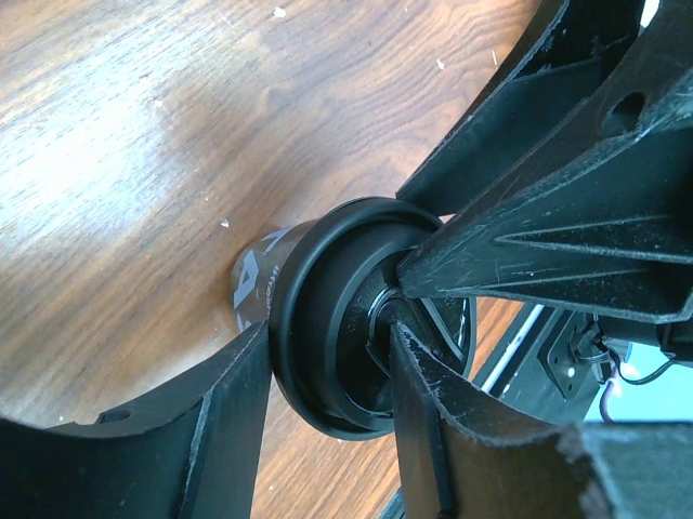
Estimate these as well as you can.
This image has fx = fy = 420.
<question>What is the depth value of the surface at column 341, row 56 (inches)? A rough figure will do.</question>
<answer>10 in</answer>
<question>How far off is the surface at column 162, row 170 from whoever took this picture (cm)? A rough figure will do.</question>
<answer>20 cm</answer>
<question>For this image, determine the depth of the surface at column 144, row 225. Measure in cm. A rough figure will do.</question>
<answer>20 cm</answer>
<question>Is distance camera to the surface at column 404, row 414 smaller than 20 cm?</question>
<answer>yes</answer>
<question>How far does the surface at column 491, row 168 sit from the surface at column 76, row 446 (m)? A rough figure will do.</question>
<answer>0.14 m</answer>
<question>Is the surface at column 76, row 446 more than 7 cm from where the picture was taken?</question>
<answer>no</answer>
